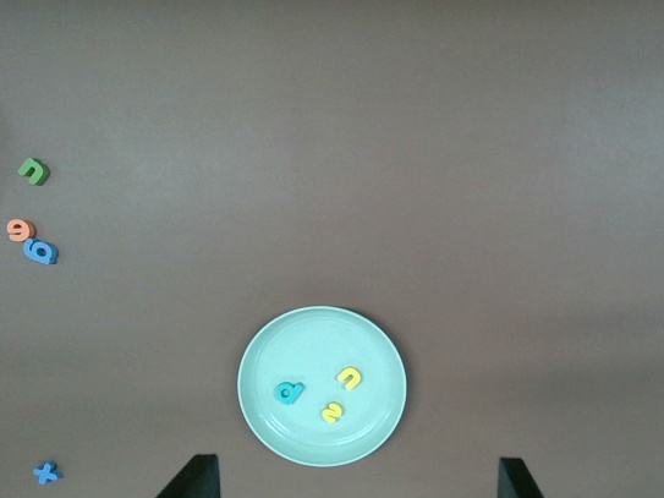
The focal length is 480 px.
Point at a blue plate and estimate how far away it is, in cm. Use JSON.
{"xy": [322, 384], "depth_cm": 57.7}
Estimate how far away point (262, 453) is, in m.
0.598
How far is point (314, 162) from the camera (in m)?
0.542
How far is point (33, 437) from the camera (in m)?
0.594
